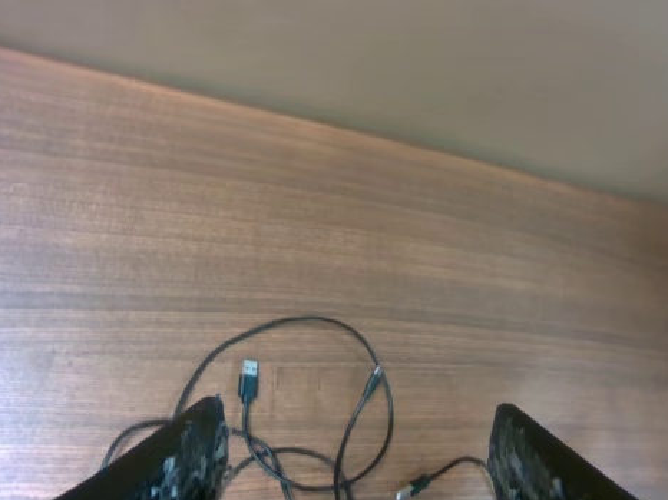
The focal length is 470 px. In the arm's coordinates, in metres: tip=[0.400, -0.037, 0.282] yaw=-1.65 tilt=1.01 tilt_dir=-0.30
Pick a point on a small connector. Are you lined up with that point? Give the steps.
Small connector: at (247, 388)
Where the gripper would land if it went straight down: (222, 492)
Offset right in the picture ~ 0.007 m
Offset up in the picture ~ 0.075 m
Picture right, in the arm's axes = (cos(yaw), sin(yaw)) = (cos(-1.65), sin(-1.65)) = (-0.079, -0.997)
Picture up, in the arm's axes = (-sin(yaw), cos(yaw)) = (0.997, -0.079)
Move = offset right * picture right + offset up * picture up = 0.007 * (-0.079, -0.997) + 0.075 * (0.997, -0.079) = (0.074, -0.013) m
New position = tip + move = (0.400, -0.037) + (0.074, -0.013) = (0.474, -0.050) m
Distance to move = sqrt(0.074**2 + (-0.013)**2) = 0.075 m
Lined up (within 0.02 m)? 0.075 >= 0.02, so no
